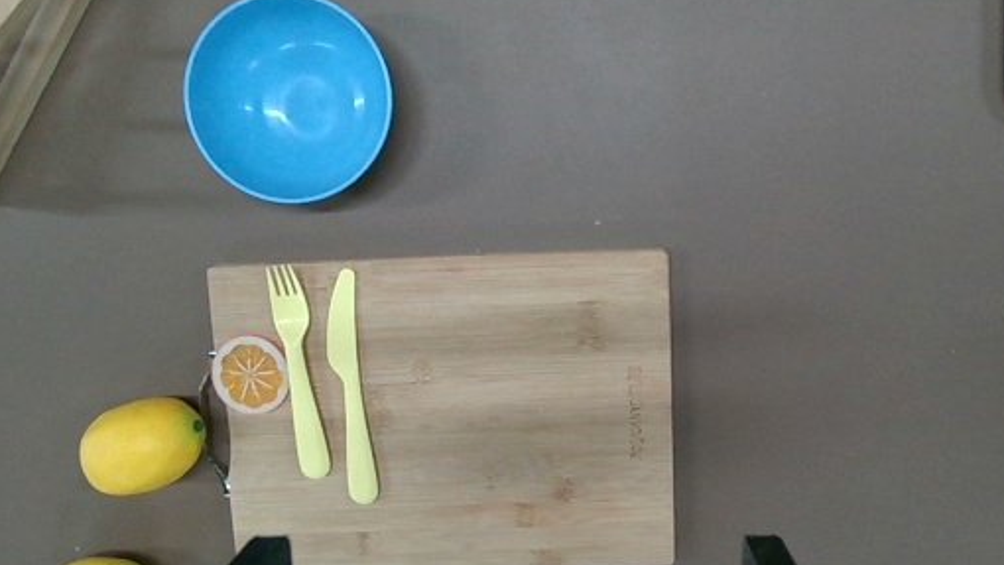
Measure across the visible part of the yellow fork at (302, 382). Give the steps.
Real size: about 15.8 cm
Endpoints: (282, 264), (319, 477)
Apparent size = sqrt((319 - 282)^2 + (477 - 264)^2) = 216 px
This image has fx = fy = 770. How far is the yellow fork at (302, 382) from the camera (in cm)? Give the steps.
Distance from the camera = focal length * real size / apparent size = 770 * 15.8 / 216 = 56.3 cm
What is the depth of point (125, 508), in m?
0.58
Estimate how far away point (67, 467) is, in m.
0.58
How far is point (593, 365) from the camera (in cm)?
55.0
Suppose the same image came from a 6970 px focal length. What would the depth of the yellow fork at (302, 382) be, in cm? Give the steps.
Distance from the camera = focal length * real size / apparent size = 6970 * 15.8 / 216 = 509.8 cm
